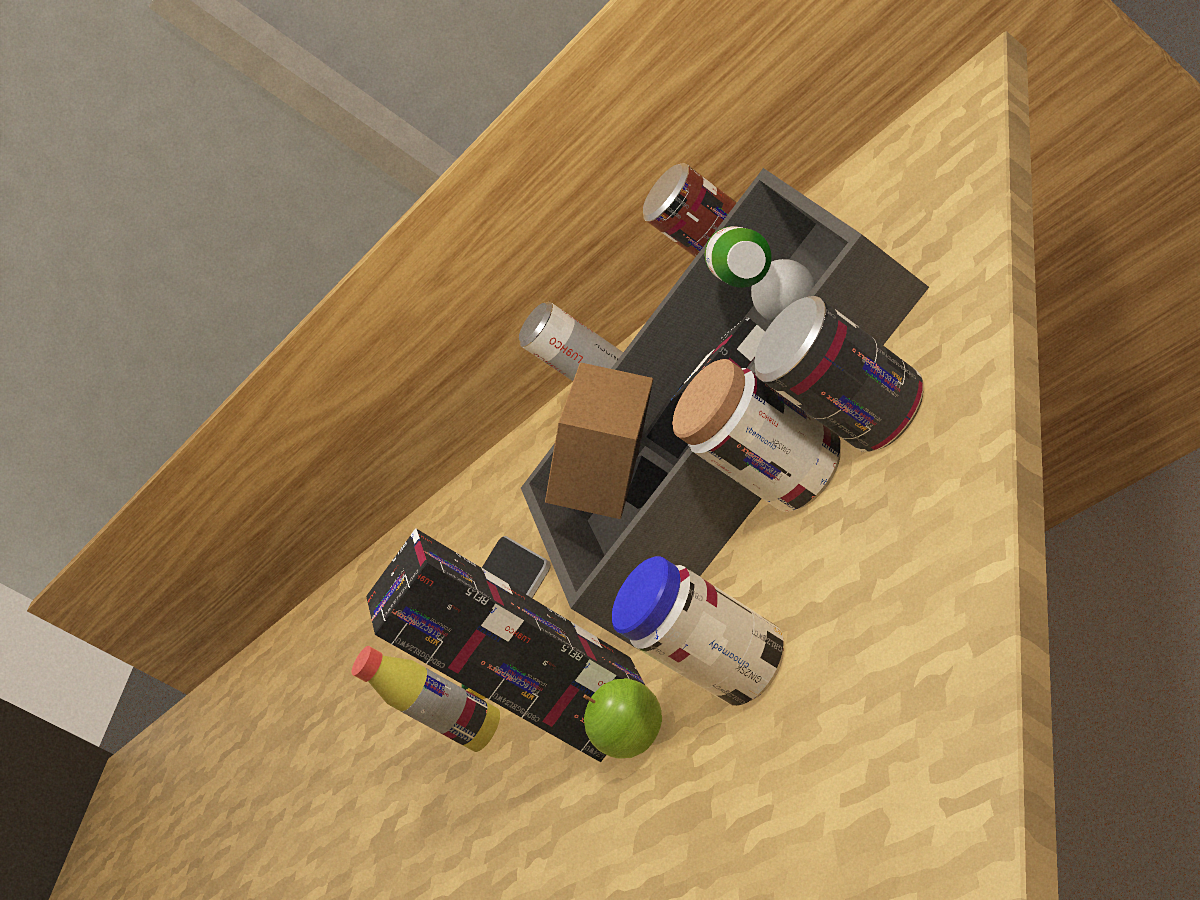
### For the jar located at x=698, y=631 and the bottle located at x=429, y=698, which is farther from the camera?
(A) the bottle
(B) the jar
(A)

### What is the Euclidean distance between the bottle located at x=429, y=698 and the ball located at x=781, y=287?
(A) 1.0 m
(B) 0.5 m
(B)

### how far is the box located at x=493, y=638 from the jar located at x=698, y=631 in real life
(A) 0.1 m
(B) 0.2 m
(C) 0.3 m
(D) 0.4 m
(B)

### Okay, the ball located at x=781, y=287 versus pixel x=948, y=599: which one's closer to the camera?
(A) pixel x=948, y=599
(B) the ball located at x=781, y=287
(A)

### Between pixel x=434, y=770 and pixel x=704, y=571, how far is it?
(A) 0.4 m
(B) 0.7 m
(A)

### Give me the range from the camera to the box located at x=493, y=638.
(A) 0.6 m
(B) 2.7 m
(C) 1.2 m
(C)

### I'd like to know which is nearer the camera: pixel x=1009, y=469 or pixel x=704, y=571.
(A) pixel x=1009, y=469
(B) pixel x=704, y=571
(A)

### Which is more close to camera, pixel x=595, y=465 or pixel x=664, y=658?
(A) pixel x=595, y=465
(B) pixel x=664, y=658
(B)

